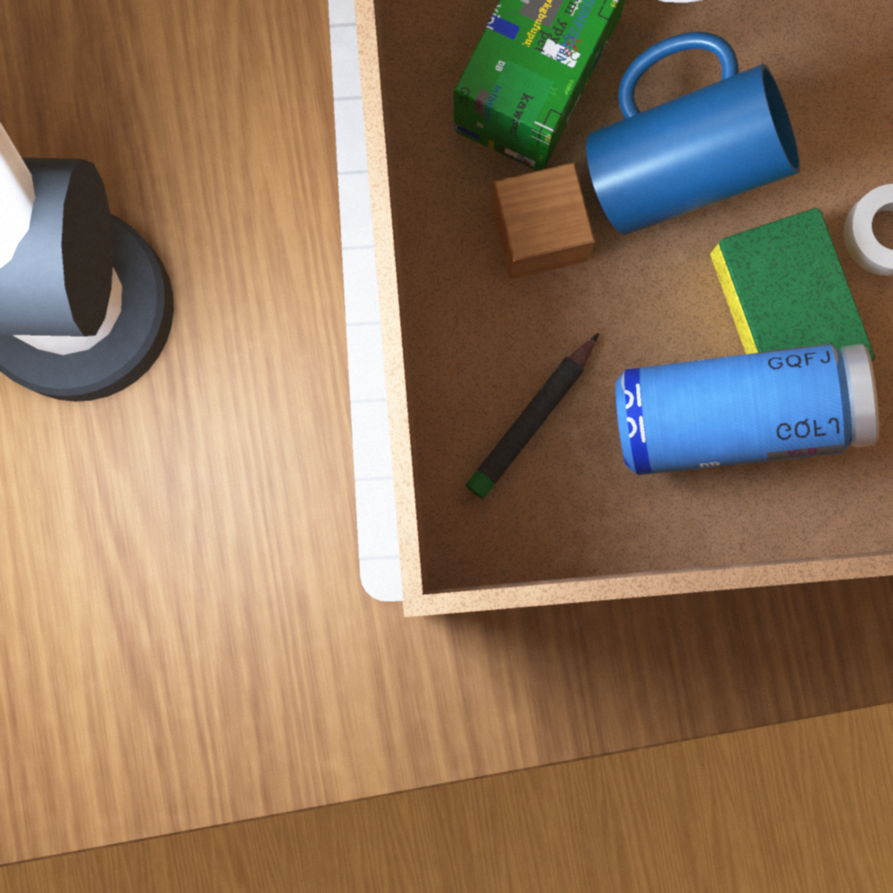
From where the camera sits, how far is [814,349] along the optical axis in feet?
2.398

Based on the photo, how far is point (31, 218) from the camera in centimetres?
62.0

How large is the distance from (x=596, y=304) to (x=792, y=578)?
25.6 centimetres

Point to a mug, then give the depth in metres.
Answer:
(691, 141), 0.737 metres

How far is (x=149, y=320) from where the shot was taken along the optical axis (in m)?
0.788

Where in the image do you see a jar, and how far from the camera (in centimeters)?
(746, 408), 72.2 centimeters

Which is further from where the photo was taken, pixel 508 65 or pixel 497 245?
pixel 497 245

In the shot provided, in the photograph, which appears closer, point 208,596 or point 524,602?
point 524,602

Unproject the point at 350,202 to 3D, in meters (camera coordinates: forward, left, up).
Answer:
(0.830, 0.064, 0.163)

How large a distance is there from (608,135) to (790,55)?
163 mm

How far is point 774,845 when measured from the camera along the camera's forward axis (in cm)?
147.1

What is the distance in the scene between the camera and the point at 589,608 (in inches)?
31.62

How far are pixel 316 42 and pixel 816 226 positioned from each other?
0.353 m

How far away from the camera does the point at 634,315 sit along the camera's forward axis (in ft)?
2.686

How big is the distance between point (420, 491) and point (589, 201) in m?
0.223

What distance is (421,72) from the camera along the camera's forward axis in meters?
0.836

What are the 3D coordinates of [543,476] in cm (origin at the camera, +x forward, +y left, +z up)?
(80.8, -6.3, -1.9)

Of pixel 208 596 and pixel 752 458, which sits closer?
pixel 752 458

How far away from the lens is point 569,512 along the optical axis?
806mm
